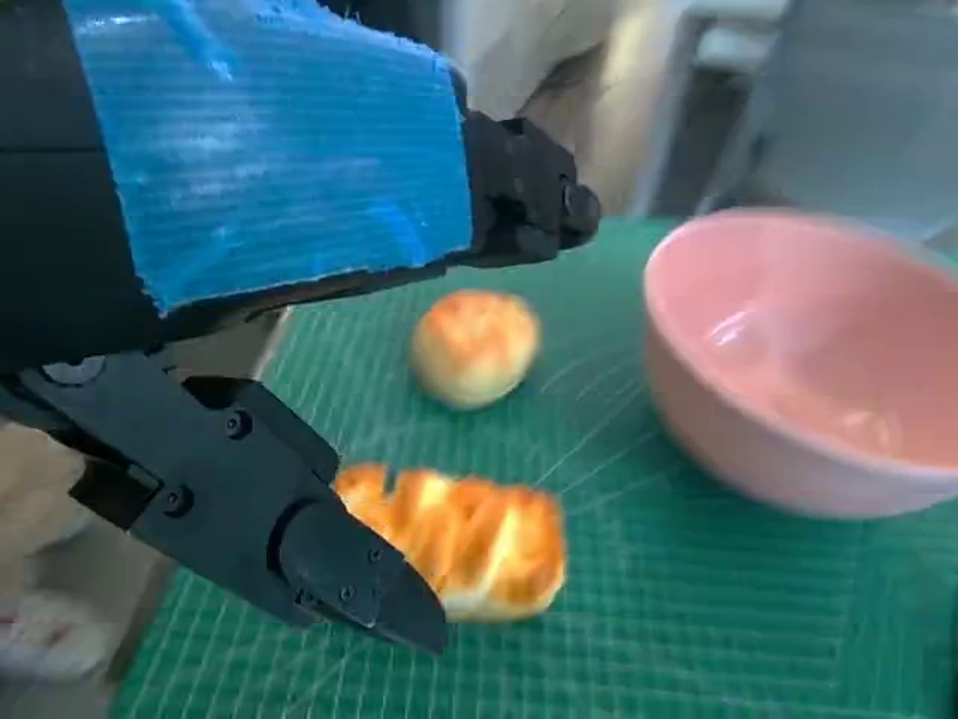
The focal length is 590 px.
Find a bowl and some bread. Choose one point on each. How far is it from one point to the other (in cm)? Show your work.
Bowl: at (803, 333), depth ~ 36.9 cm
Bread: at (476, 337), depth ~ 32.7 cm
Gap in the image plane ~ 20.7 cm
Depth gap = 36.9 - 32.7 = 4.2 cm
Total distance = sqrt(gap in the image plane**2 + depth gap**2) = sqrt(20.7**2 + 4.2**2) = 21.1 cm
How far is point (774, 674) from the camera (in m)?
0.253
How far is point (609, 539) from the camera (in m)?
0.294
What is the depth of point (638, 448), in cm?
33.7
